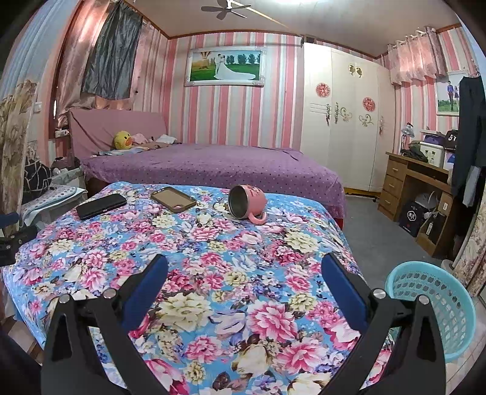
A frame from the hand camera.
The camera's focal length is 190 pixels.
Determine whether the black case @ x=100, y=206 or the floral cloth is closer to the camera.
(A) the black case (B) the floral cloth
B
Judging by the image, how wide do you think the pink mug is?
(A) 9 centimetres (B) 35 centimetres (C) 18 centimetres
A
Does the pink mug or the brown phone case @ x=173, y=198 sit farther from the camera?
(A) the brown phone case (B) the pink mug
A
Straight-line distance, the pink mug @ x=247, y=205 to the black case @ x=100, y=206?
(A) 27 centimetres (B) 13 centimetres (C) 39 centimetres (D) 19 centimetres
C
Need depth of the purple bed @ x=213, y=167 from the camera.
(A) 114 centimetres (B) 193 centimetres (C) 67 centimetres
A
